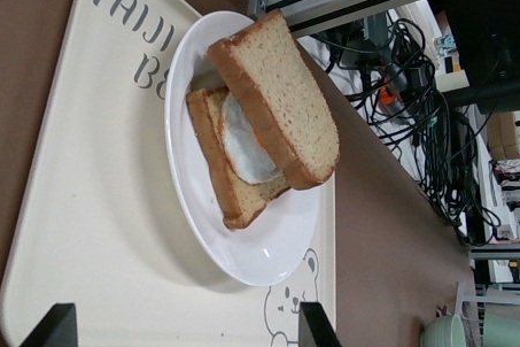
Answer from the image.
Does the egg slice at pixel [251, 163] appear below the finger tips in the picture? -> nope
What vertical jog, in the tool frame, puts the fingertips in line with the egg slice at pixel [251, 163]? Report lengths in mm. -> up 32 mm
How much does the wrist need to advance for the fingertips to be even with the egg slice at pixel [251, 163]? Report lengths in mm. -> 203 mm
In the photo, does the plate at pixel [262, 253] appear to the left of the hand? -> nope
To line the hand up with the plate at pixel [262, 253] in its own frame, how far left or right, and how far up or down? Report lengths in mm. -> right 49 mm, down 45 mm
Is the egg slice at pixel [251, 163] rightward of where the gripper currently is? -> yep
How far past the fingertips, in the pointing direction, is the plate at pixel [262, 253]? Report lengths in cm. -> 20.9 cm
